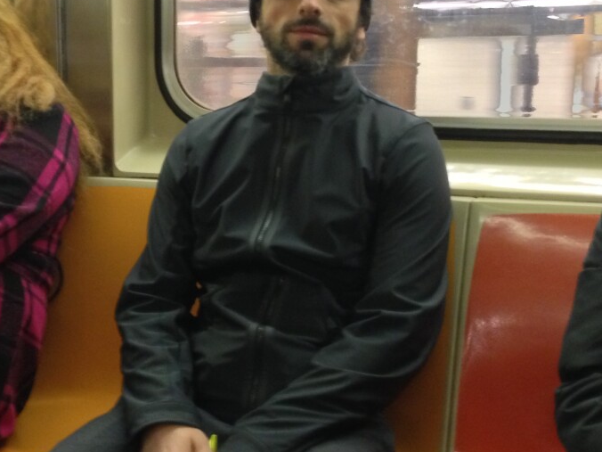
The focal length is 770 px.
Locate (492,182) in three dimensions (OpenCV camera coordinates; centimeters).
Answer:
(52, -12, 211)

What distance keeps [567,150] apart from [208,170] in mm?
1056

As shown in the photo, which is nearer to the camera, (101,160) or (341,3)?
(341,3)

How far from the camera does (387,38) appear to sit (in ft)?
7.88

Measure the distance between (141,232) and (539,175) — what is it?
115cm

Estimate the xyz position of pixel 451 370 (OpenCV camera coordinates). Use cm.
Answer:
(36, 34, 185)

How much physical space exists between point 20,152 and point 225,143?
547 mm

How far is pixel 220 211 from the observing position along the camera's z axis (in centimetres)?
179

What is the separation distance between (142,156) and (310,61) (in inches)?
42.8

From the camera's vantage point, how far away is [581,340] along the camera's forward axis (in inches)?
49.1

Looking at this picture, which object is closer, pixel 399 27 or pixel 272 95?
pixel 272 95

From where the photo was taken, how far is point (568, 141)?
7.25 feet

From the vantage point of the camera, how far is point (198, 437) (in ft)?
4.82

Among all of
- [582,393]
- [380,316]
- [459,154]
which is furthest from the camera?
[459,154]

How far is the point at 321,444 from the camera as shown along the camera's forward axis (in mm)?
1520

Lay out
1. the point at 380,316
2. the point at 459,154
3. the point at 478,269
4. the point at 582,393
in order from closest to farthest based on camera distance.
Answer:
1. the point at 582,393
2. the point at 380,316
3. the point at 478,269
4. the point at 459,154

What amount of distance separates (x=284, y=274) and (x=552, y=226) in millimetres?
644

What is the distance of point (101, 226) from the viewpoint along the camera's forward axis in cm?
230

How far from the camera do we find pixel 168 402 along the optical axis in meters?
1.54

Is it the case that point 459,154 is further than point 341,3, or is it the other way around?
point 459,154

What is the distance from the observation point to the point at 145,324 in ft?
5.64

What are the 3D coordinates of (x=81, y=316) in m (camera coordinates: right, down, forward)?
(-0.66, 0.27, 2.28)

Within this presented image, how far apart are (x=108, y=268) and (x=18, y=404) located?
1.49 ft
